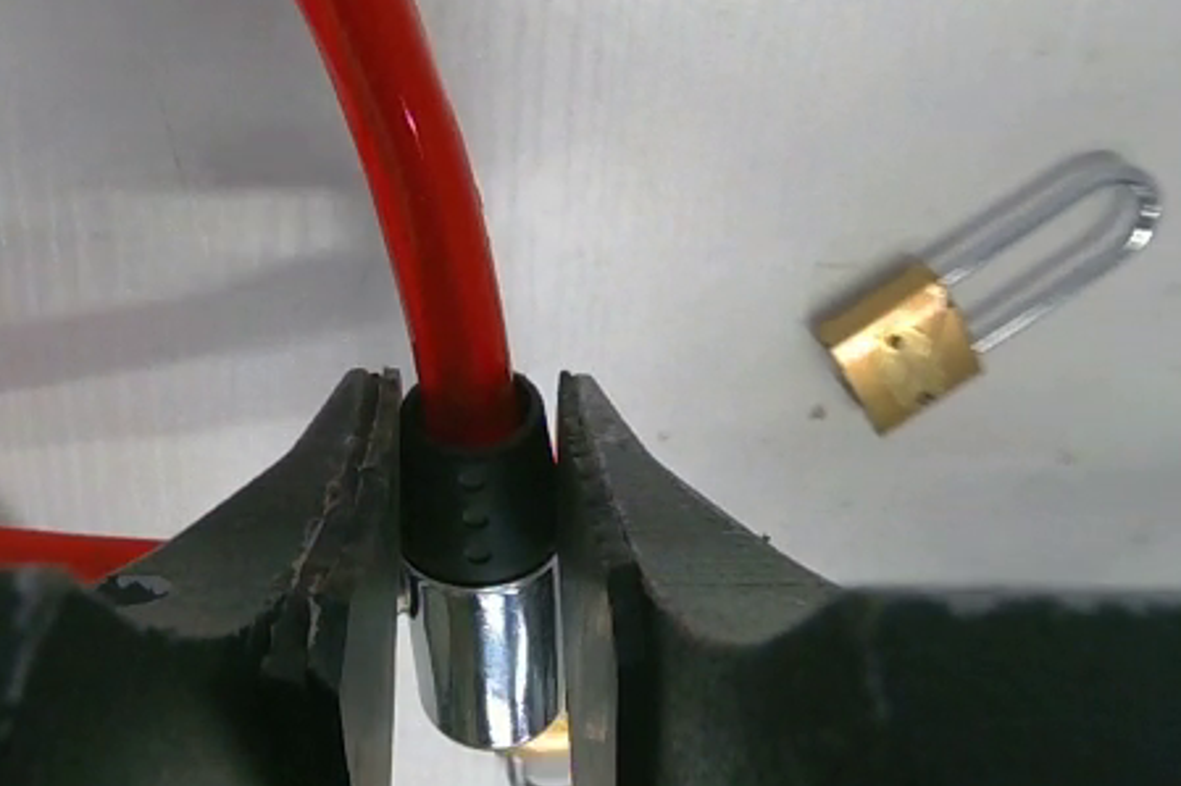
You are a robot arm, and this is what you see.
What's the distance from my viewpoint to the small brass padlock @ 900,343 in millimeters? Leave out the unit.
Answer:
206
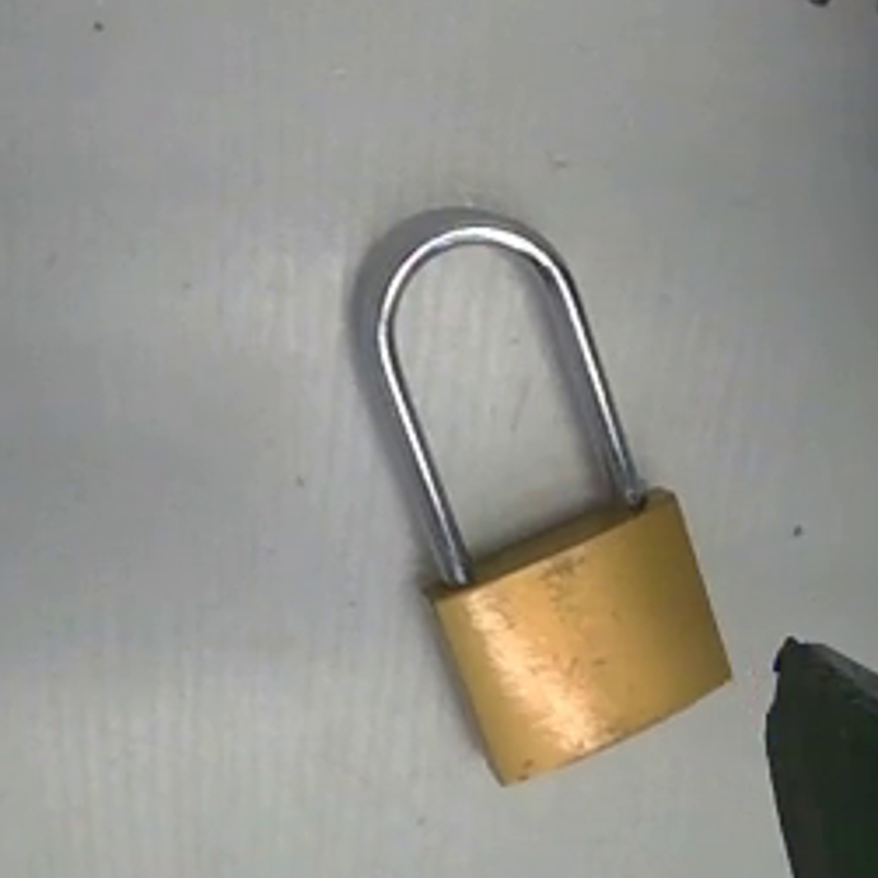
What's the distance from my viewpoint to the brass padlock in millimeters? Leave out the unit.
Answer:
283
